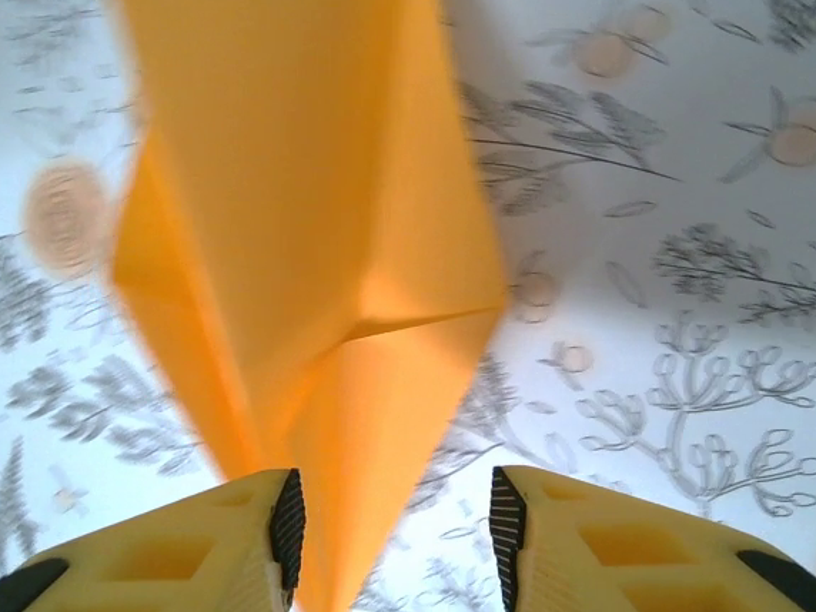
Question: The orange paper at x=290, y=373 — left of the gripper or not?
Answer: Yes.

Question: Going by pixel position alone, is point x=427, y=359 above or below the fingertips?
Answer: Above.

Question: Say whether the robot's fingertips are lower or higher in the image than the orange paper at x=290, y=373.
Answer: Lower.

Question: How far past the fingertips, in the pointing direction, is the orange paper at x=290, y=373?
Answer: Approximately 2.1 inches.

